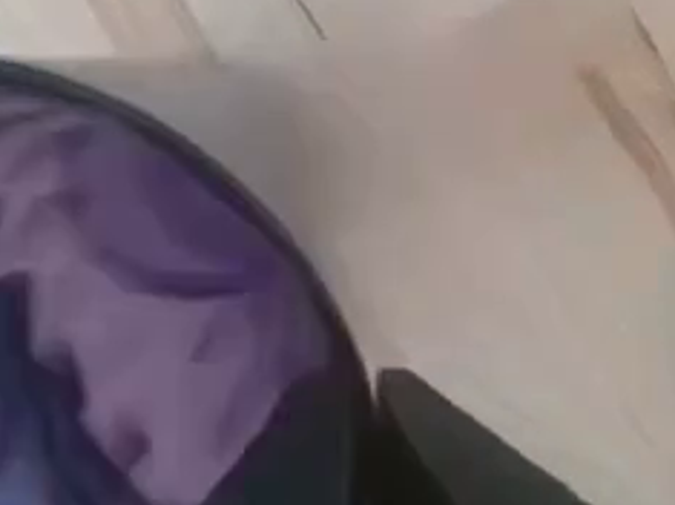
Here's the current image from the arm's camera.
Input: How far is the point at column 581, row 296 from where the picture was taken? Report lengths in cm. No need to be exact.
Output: 24 cm
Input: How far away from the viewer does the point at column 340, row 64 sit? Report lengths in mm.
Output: 241 mm
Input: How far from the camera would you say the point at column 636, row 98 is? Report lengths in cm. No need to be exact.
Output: 23 cm
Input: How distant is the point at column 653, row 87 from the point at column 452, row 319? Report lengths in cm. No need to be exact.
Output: 8 cm
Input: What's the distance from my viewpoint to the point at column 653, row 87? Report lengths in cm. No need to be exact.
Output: 23 cm
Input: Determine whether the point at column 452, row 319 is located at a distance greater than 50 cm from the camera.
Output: nope
